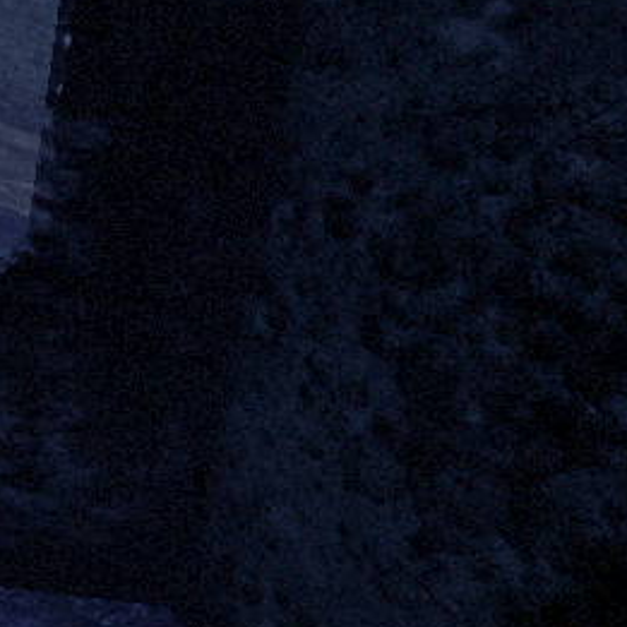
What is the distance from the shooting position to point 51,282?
4.61m

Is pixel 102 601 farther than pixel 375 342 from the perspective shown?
Yes

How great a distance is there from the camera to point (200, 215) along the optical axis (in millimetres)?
4419

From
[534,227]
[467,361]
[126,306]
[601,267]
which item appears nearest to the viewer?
[601,267]

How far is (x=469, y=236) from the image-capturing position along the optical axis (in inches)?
120

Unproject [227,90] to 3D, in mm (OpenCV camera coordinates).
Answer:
(-387, -1106, 4187)

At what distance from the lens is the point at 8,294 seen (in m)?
4.63

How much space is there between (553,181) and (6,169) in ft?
40.1

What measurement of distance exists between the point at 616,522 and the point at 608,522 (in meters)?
0.03

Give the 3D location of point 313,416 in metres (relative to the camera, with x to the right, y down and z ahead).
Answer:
(0.03, 0.54, 3.97)

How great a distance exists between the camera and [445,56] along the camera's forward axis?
3.16 meters

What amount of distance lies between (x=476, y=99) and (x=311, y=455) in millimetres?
1955

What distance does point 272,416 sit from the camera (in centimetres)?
430

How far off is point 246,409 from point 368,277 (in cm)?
135

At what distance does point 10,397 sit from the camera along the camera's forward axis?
191 inches

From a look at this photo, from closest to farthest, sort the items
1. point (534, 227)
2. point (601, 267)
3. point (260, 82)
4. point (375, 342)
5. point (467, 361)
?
1. point (601, 267)
2. point (534, 227)
3. point (467, 361)
4. point (375, 342)
5. point (260, 82)

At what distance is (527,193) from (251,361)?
2.15m

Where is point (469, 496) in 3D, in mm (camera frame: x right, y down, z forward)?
(651, 756, 3040)

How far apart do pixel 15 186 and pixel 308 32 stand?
991cm

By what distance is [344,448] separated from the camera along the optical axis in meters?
3.75

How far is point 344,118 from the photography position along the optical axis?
373 centimetres

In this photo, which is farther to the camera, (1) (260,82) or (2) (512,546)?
(1) (260,82)

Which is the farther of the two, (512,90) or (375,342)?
(375,342)
